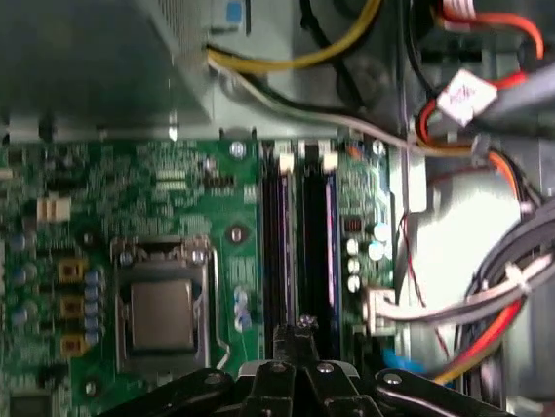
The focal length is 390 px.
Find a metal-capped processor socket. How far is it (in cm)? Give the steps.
Location: (162, 313)
Opposite edges: (160, 281), (163, 348)
Size in the image = √((163 − 160)² + (348 − 281)²) = 67 px
Actual size ≈ 3.3 cm
Depth = focal length × actual size / size in the image = 390 × 3.3 / 67 = 19.2 cm
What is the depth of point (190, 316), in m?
0.191
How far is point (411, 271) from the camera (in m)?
0.198
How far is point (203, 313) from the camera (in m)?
0.192
